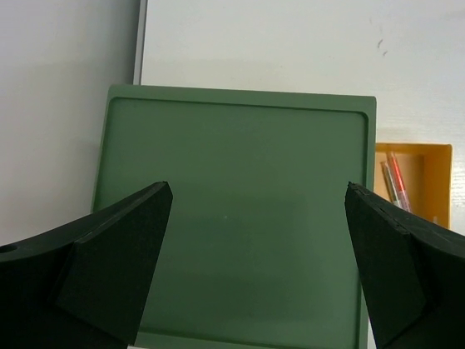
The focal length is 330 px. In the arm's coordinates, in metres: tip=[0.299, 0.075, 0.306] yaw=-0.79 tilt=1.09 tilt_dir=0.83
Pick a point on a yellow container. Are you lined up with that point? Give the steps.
Yellow container: at (432, 175)
Going straight down, the gripper lands at: (269, 200)
Error right in the image ≈ 0.189 m
Error up in the image ≈ 0.040 m
Image right, in the arm's axes = (cos(yaw), sin(yaw)) = (cos(-0.79), sin(-0.79)) = (0.704, -0.710)
Image up, in the arm's axes = (-sin(yaw), cos(yaw)) = (0.710, 0.704)
Move = error right · image right + error up · image up = 0.189 · (0.704, -0.710) + 0.040 · (0.710, 0.704) = (0.161, -0.106) m
New position = tip + move = (0.299, 0.075) + (0.161, -0.106) = (0.460, -0.031) m
Distance to move = √(0.161² + (-0.106)²) = 0.193 m
Lined up (within 0.02 m)? 0.193 ≥ 0.02, so no
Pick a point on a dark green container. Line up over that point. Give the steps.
Dark green container: at (241, 167)
Going straight down, the gripper lands at: (269, 200)
Error right in the image ≈ -0.019 m
Error up in the image ≈ 0.023 m
Image right, in the arm's axes = (cos(yaw), sin(yaw)) = (cos(-0.79), sin(-0.79)) = (0.704, -0.710)
Image up, in the arm's axes = (-sin(yaw), cos(yaw)) = (0.710, 0.704)
Move = error right · image right + error up · image up = -0.019 · (0.704, -0.710) + 0.023 · (0.710, 0.704) = (0.003, 0.030) m
New position = tip + move = (0.299, 0.075) + (0.003, 0.030) = (0.302, 0.105) m
Distance to move = √(0.003² + 0.030²) = 0.030 m
Already lined up (within 0.02 m)? 0.030 ≥ 0.02, so no
